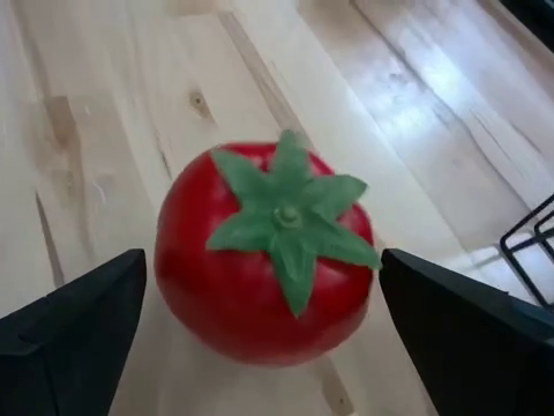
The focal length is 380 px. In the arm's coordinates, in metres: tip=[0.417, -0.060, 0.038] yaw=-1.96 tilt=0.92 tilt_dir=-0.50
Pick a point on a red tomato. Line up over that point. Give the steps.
Red tomato: at (262, 272)
Spot straight below the gripper: (274, 269)
Gap right in the image ≈ -0.007 m
Gap up in the image ≈ -0.007 m
Image right, in the arm's axes = (cos(yaw), sin(yaw)) = (cos(-1.96), sin(-1.96)) = (-0.379, -0.925)
Image up, in the arm's axes = (-sin(yaw), cos(yaw)) = (0.925, -0.379)
Move = gap right × image right + gap up × image up = -0.007 × (-0.379, -0.925) + (-0.007) × (0.925, -0.379) = (-0.004, 0.009) m
New position = tip + move = (0.417, -0.060) + (-0.004, 0.009) = (0.413, -0.051) m
Distance to move = √((-0.004)² + 0.009²) = 0.010 m
Lined up before the move (within 0.02 m)? 0.010 < 0.02, so yes
